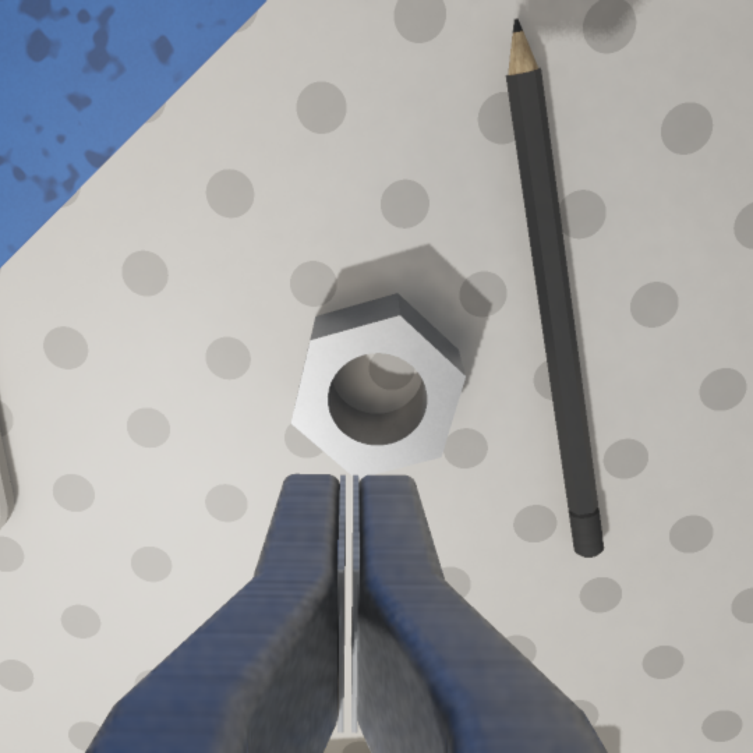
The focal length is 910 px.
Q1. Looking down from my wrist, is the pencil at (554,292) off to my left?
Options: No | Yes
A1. No

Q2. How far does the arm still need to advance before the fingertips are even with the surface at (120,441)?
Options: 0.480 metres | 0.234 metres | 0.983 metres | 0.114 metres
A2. 0.114 metres

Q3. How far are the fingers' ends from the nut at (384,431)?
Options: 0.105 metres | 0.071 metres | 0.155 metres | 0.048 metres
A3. 0.105 metres

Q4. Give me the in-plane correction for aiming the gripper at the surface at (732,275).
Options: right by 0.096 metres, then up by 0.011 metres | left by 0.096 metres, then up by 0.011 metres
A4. right by 0.096 metres, then up by 0.011 metres

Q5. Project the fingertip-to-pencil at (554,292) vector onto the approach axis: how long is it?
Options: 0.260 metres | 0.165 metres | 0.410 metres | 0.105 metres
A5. 0.105 metres

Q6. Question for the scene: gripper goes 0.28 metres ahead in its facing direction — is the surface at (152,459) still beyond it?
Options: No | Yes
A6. No

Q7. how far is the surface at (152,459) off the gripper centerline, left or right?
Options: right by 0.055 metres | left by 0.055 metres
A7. left by 0.055 metres

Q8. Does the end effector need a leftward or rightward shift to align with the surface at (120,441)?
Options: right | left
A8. left

